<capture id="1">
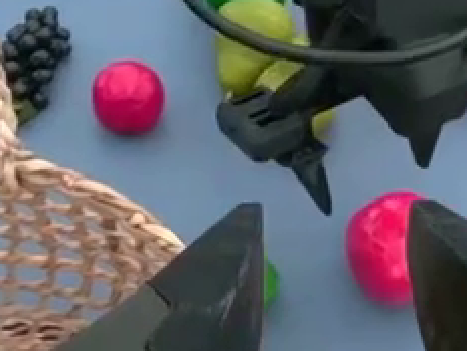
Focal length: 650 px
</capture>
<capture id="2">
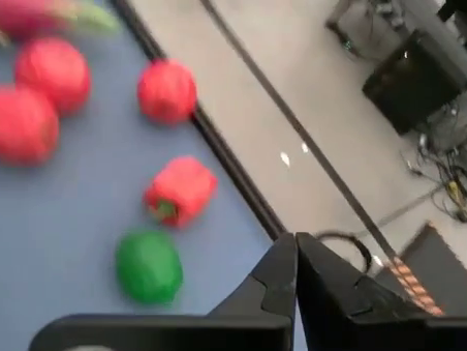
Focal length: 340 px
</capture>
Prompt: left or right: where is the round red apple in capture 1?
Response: left

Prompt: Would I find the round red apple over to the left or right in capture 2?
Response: left

